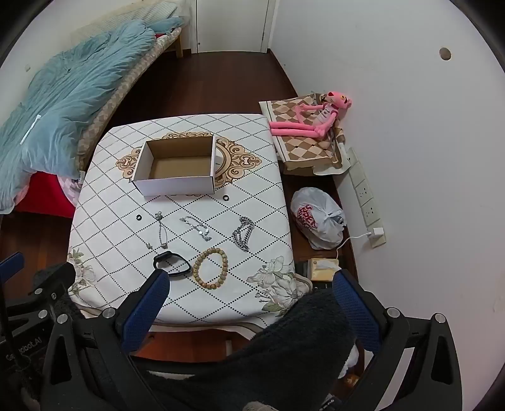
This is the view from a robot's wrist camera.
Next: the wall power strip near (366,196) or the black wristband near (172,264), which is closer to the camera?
black wristband
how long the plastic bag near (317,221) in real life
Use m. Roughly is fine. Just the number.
0.32
